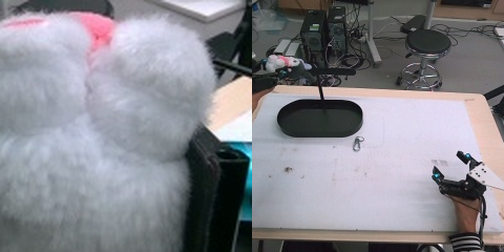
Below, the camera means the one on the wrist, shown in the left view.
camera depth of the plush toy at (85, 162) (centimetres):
7.6
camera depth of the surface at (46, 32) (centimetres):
7.7
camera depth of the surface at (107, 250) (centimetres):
7.7
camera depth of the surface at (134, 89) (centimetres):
8.0
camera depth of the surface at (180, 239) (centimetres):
8.6
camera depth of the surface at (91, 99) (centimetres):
8.0
